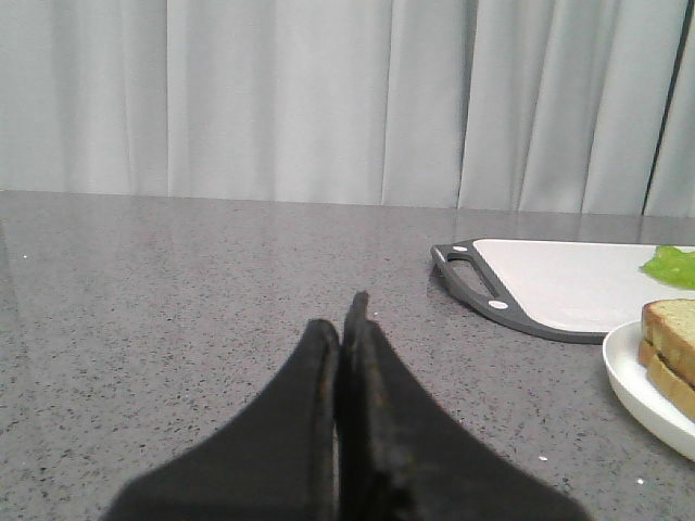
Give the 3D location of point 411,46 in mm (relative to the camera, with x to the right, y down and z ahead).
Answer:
(84, -256, 720)

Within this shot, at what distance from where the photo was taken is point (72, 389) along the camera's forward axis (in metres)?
0.306

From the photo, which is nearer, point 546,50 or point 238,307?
point 238,307

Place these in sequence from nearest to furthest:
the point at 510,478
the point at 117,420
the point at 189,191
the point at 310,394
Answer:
the point at 510,478, the point at 310,394, the point at 117,420, the point at 189,191

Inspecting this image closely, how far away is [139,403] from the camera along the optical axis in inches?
11.63

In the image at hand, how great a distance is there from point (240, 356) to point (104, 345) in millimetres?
91

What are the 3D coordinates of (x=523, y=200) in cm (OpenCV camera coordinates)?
(26.1, -5.4, 79.3)

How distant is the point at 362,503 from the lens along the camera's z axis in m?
0.074

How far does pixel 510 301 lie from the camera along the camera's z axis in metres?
0.439

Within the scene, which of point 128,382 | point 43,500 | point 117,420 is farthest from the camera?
point 128,382

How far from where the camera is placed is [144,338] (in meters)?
0.366

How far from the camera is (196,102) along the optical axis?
738 mm

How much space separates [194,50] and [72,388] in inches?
20.96

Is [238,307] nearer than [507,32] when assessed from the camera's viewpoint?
Yes

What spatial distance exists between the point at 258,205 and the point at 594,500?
58.8 cm

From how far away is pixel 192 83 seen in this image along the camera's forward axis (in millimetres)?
730

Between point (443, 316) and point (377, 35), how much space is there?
1.460ft

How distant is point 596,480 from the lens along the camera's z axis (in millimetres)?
253

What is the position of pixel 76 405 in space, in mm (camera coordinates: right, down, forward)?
(-147, 92, 291)

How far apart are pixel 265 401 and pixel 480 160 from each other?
0.728 m

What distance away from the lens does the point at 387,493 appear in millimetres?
64

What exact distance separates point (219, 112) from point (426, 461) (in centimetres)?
73.1

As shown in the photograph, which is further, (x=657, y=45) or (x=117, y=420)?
(x=657, y=45)
